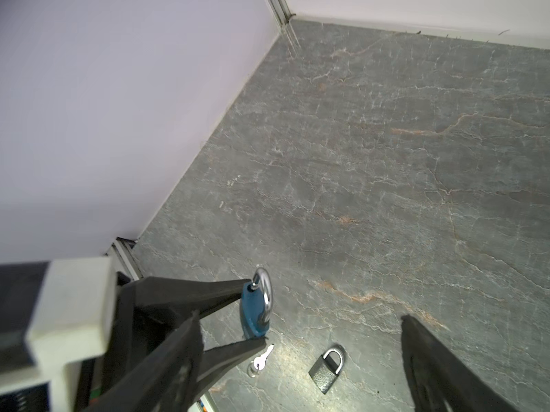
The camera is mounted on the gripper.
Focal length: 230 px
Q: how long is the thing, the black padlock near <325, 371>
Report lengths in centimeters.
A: 5.7 centimeters
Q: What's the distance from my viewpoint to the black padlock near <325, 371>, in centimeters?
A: 31.5 centimeters
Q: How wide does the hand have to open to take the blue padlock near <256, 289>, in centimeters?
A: 2.4 centimeters
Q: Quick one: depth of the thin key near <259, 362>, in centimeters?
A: 35.6 centimeters
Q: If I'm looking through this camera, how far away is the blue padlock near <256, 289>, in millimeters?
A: 179 millimeters
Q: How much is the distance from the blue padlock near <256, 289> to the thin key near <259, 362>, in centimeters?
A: 24.8 centimeters
